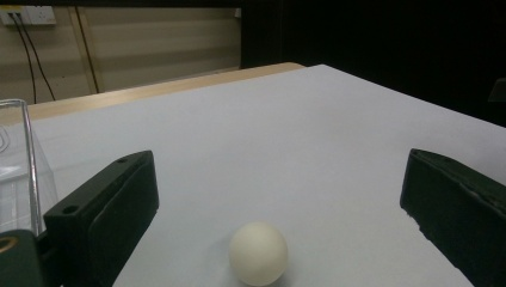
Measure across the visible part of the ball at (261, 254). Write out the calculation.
True span ≈ 3.9 cm
Opposite edges: (228, 254), (288, 254)
Apparent span = 288 - 228 = 60 px
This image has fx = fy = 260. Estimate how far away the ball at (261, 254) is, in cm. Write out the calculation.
Distance from the camera = focal length · true span / apparent span = 260 · 3.9 / 60 = 16.9 cm
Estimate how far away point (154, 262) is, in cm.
18.4
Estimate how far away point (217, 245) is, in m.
0.200
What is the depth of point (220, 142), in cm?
31.7
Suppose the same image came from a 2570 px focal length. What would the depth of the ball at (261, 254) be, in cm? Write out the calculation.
Distance from the camera = focal length · true span / apparent span = 2570 · 3.9 / 60 = 167.1 cm
